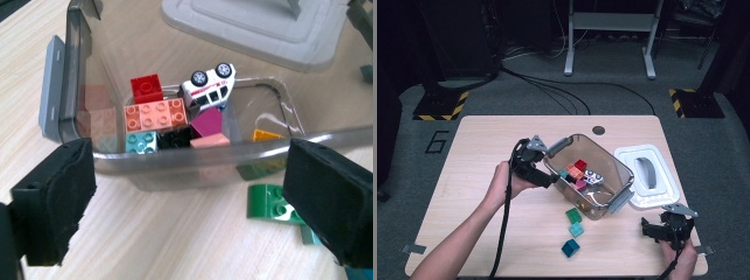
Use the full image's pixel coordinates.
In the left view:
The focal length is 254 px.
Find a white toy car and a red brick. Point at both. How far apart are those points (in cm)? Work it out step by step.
White toy car: at (209, 84), depth ≈ 25.9 cm
Red brick: at (147, 88), depth ≈ 28.4 cm
Offset in the image plane ≈ 6.5 cm
Depth offset = 28.4 - 25.9 = 2.5 cm
Total distance = sqrt(offset in the image plane^2 + depth offset^2) = sqrt(6.5^2 + 2.5^2) = 7.0 cm
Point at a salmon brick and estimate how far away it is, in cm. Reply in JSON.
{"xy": [154, 113], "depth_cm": 26.7}
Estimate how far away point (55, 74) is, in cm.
18.7
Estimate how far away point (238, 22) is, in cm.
34.3
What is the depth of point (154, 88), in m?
0.288
